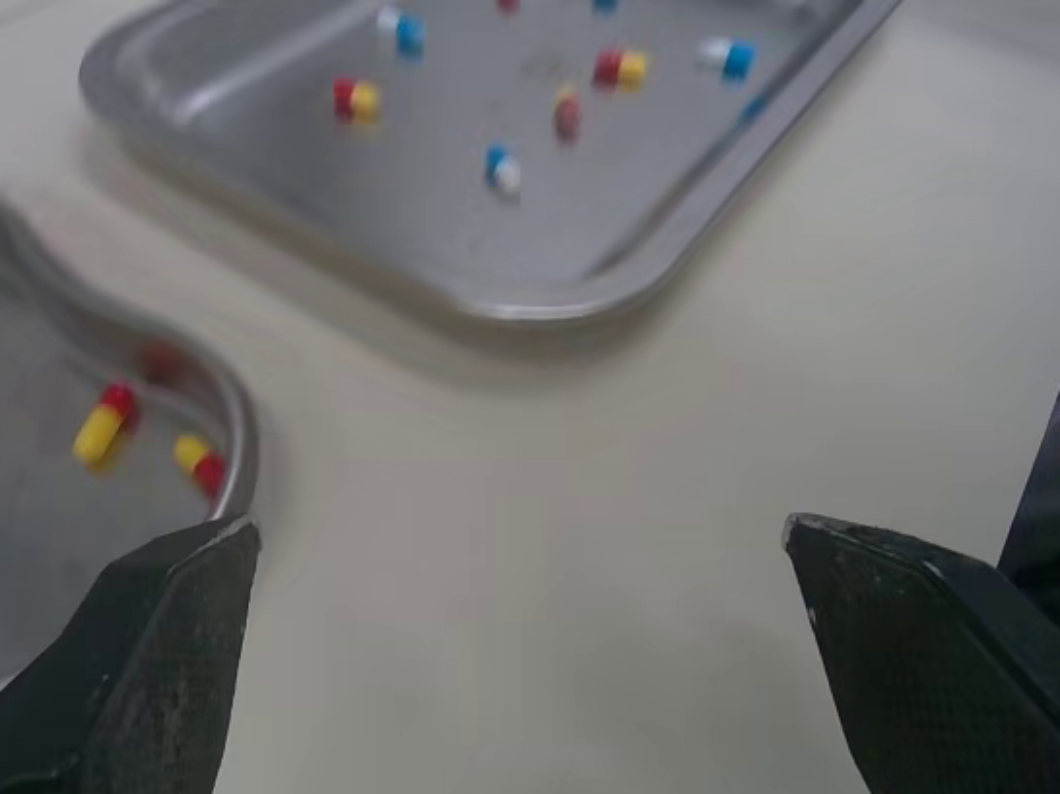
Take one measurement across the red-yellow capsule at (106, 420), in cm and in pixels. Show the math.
Real span ≈ 2.3 cm
Edges: (80, 461), (129, 388)
Span in the image = √((129 - 80)² + (461 - 388)²) = 88 px
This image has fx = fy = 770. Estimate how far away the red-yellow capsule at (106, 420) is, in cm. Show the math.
Distance from the camera = focal length × real span / span in the image = 770 × 2.3 / 88 = 20.1 cm
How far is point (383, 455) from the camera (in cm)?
19.4
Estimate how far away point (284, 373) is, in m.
0.208
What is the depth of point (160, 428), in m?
0.193
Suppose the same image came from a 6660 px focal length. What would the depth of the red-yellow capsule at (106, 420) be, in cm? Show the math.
Distance from the camera = focal length × real span / span in the image = 6660 × 2.3 / 88 = 174.1 cm
